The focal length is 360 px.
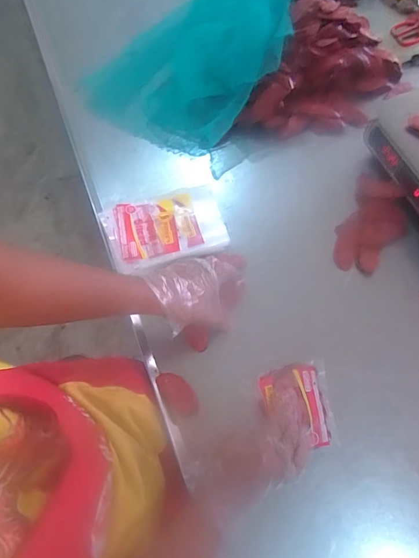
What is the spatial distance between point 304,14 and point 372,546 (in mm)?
1032

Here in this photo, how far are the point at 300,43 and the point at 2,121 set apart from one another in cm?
120.7

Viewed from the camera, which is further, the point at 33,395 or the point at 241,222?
the point at 241,222

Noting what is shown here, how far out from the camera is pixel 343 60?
82.3cm

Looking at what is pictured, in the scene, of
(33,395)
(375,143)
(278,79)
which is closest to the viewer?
(33,395)

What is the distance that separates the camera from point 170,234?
0.757 meters

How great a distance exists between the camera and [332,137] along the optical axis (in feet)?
2.714

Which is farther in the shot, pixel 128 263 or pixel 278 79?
pixel 278 79

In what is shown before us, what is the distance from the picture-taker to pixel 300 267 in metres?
0.696

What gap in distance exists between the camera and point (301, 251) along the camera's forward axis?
705mm

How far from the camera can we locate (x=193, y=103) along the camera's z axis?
87.5 cm

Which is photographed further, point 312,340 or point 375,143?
point 375,143

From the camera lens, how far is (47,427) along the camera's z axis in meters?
0.329

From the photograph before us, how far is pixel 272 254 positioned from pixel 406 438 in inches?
16.16

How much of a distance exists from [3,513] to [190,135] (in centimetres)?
78.7

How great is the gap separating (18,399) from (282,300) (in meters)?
0.479

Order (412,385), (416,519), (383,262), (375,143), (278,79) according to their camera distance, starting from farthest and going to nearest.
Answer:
(278,79) > (375,143) > (383,262) > (412,385) > (416,519)

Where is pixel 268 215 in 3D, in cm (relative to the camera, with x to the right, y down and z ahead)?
(12.7, -12.6, 75.3)

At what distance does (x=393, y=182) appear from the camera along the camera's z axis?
71.2 centimetres

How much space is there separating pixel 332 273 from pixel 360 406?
25.3 cm

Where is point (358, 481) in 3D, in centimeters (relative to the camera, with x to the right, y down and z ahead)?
(23.0, 31.2, 49.9)

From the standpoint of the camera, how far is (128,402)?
22.11 inches

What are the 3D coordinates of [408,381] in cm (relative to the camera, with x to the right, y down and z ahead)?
(35.3, 18.1, 57.9)
